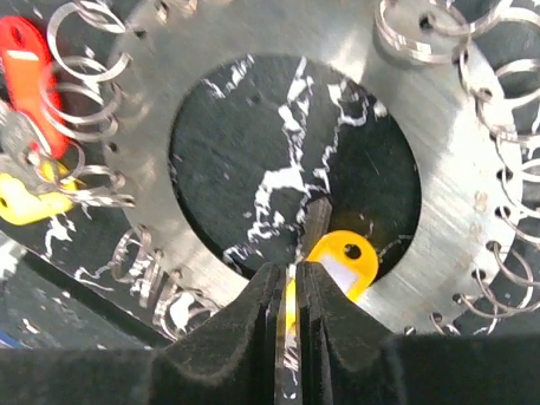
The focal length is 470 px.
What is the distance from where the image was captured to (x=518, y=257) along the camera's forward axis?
13.8cm

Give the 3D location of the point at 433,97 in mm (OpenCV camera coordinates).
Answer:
(44, -29, 124)

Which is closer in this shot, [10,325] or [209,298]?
[209,298]

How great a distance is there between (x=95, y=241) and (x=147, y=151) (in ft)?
0.192

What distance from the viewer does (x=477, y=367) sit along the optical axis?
0.112 feet

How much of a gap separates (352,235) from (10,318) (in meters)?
0.208

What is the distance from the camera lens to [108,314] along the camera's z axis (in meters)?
0.233

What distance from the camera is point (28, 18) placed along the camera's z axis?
159 mm

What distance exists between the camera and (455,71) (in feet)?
0.391

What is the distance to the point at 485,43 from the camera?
0.376 ft

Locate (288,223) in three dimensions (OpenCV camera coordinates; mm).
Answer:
(7, 7, 163)

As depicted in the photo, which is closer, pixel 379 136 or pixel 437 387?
pixel 437 387

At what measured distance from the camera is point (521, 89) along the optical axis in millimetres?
116

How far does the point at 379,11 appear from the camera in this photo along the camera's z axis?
119 mm

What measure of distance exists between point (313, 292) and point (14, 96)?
0.133 m

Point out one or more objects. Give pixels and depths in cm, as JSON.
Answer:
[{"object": "red key", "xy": [26, 72], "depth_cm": 16.6}, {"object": "orange-yellow key", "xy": [343, 260], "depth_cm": 15.1}, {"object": "yellow key", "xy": [23, 197], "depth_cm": 19.8}]

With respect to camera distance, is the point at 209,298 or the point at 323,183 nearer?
the point at 323,183

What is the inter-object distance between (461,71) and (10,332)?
26.7 centimetres
